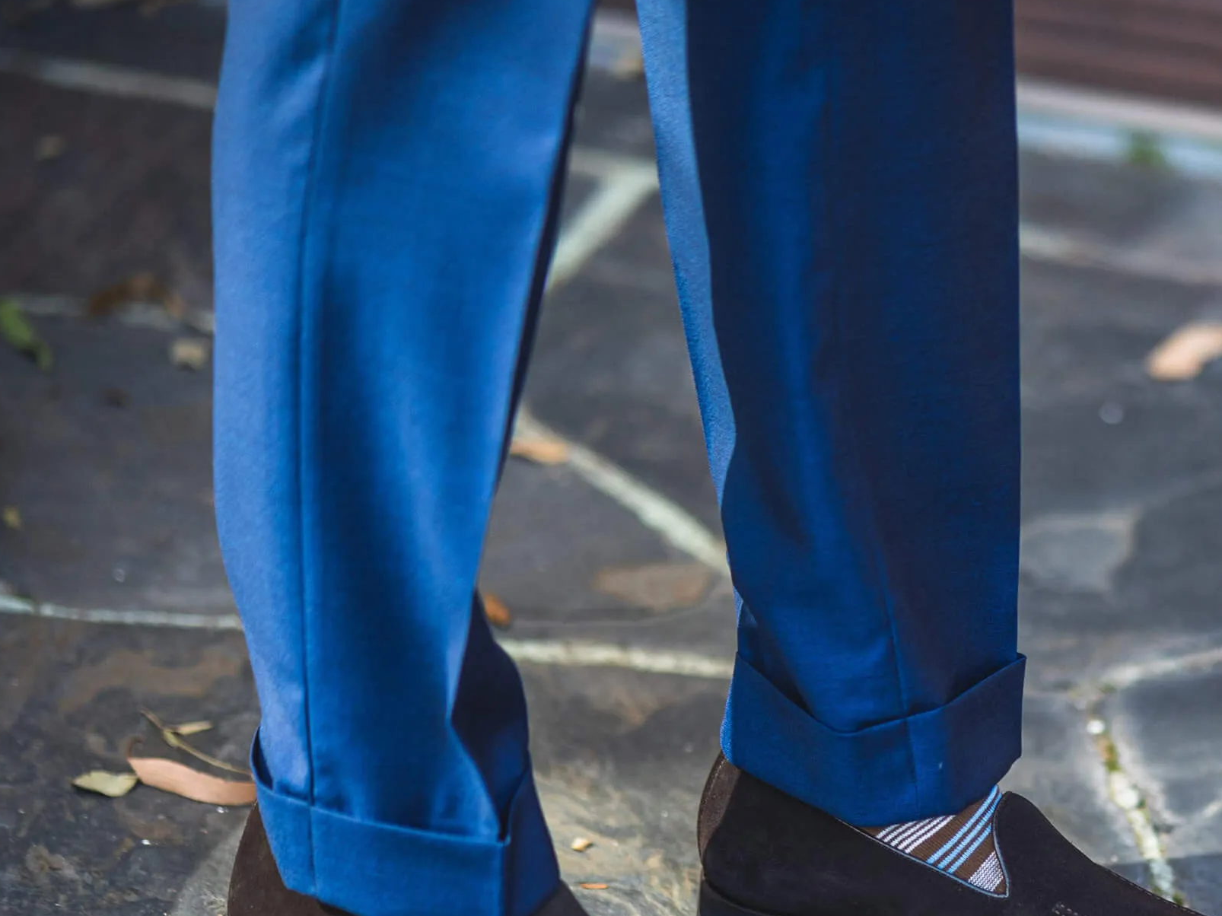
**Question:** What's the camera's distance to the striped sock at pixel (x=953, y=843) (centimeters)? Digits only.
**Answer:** 116.4

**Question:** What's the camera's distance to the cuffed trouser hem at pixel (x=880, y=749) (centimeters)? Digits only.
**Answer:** 113.1

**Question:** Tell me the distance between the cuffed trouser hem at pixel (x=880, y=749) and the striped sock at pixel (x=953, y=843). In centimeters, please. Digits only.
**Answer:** 6.3

